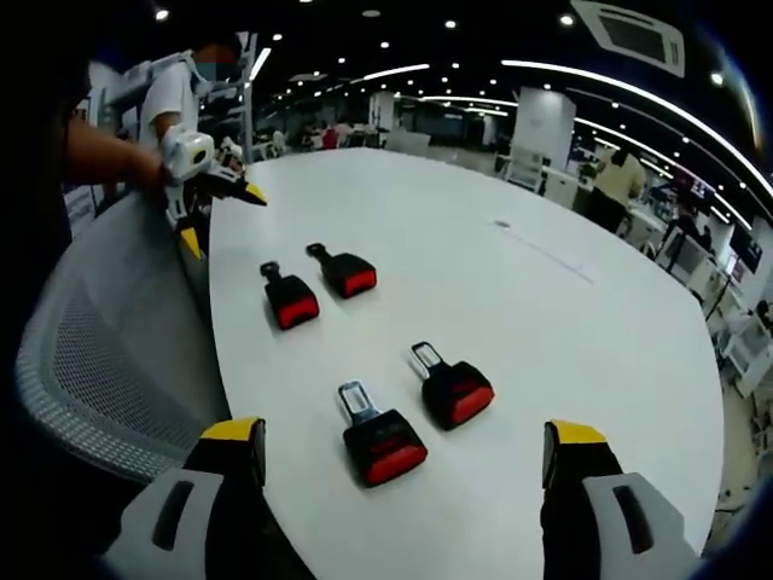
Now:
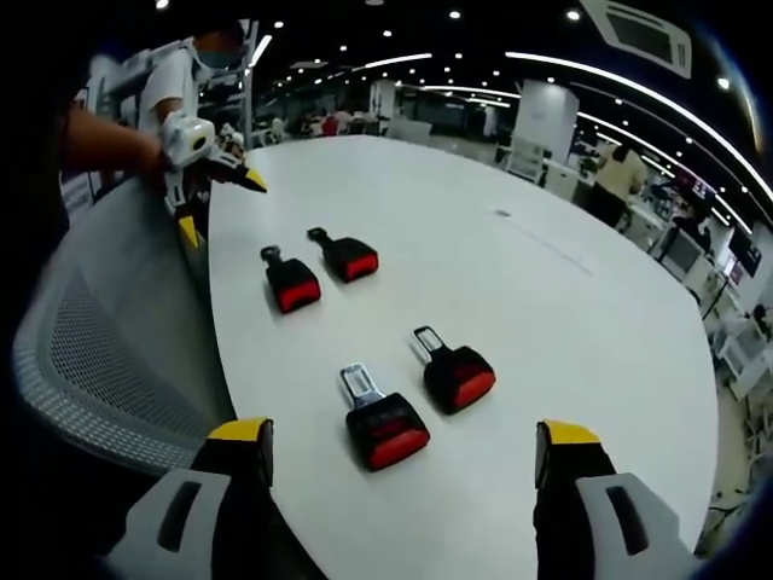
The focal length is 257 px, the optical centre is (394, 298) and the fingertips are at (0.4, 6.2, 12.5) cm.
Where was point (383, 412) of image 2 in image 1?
[380, 429]
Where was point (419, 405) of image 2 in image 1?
[416, 421]
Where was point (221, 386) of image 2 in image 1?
[222, 401]
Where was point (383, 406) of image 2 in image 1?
[380, 423]
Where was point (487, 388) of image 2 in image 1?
[485, 403]
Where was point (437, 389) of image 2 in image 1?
[435, 405]
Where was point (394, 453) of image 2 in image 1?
[391, 469]
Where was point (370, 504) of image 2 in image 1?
[368, 518]
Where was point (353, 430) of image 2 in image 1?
[350, 447]
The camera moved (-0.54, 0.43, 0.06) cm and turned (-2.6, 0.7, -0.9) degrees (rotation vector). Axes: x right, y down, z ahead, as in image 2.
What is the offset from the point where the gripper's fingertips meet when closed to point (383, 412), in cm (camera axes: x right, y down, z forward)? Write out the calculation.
Match in image 1: (380, 429)
Lens distortion: small
Without the rotation = (380, 429) rotated by (2.6, -0.7, 0.9) degrees = (375, 414)
Disparity in x = 375 - 383 = -8 px, too small to triangulate
Depth by eye ≈ 17.4 cm
Right of the camera ≈ -0.8 cm
Down from the camera ≈ 8.3 cm
Offset = (right, down, depth) - fingertips = (-0.8, 8.3, 17.4) - (0.4, 6.2, 12.5) = (-1.2, 2.1, 4.9) cm
Would the fingertips close on that exact spot? no
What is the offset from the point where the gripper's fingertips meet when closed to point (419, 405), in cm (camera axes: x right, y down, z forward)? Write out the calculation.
Match in image 1: (416, 421)
Lens distortion: small
Without the rotation = (416, 421) rotated by (2.6, -0.7, 0.9) degrees = (411, 407)
Disparity in x = 411 - 419 = -8 px, too small to triangulate
Depth by eye ≈ 20.7 cm
Right of the camera ≈ 2.2 cm
Down from the camera ≈ 9.2 cm
Offset = (right, down, depth) - fingertips = (2.2, 9.2, 20.7) - (0.4, 6.2, 12.5) = (1.8, 3.0, 8.2) cm
Would the fingertips close on that exact spot? no
